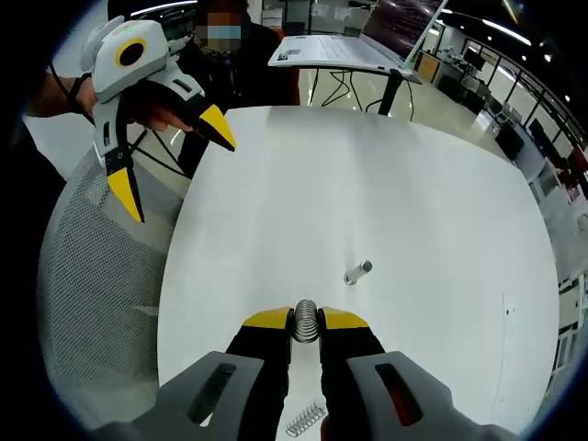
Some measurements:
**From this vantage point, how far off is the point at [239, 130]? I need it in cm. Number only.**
34.5

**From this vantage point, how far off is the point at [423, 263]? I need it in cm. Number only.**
22.9

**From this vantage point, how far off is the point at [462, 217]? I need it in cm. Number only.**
26.8

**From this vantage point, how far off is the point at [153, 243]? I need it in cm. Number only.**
22.5

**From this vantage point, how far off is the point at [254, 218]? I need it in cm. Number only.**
25.3

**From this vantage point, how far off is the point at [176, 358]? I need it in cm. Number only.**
15.9

